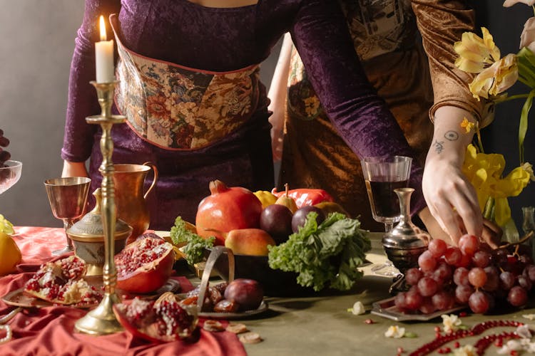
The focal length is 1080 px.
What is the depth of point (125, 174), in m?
1.778
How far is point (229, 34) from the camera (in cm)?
211.7
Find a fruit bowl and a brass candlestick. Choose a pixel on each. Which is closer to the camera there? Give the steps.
Fruit bowl: pixel (262, 274), depth: about 162.0 cm
Brass candlestick: pixel (109, 216), depth: about 145.2 cm
Depths: 145.2 < 162.0
Closer: brass candlestick
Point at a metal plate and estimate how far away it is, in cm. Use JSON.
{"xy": [402, 316], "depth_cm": 150.3}
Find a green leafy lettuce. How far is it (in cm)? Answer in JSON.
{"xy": [324, 252], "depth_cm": 157.0}
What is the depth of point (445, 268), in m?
1.533
